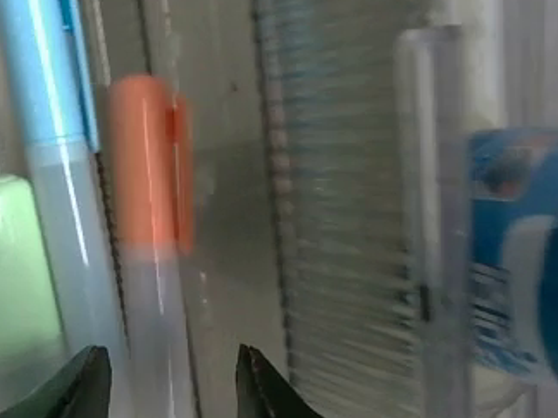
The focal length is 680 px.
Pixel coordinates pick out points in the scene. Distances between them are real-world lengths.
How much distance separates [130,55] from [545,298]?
0.528 feet

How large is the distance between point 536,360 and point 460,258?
5.3 cm

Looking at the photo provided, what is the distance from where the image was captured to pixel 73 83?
15.2cm

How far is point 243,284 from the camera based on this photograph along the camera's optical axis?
27.3 centimetres

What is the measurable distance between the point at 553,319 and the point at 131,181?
4.37 inches

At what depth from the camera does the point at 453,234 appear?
115 millimetres

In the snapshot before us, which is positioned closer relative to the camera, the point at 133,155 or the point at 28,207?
the point at 28,207

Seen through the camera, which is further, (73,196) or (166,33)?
(166,33)

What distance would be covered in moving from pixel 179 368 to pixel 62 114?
0.269 feet

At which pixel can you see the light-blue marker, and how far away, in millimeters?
(37, 54), 146 millimeters

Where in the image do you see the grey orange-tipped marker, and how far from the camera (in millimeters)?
(148, 174), 187 millimeters

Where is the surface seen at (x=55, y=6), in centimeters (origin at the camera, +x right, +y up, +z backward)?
(-4.9, 4.5, -14.9)

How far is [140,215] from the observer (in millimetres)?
187

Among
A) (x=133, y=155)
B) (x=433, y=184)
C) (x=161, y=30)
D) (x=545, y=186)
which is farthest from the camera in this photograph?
(x=161, y=30)

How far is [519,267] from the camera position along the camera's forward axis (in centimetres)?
15.2

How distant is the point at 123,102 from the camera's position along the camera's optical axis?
18.5cm

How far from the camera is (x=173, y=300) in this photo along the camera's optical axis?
191 millimetres

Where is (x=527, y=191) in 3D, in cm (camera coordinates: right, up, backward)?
(5.4, 0.3, -15.5)

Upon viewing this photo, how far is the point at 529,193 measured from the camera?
15.5cm
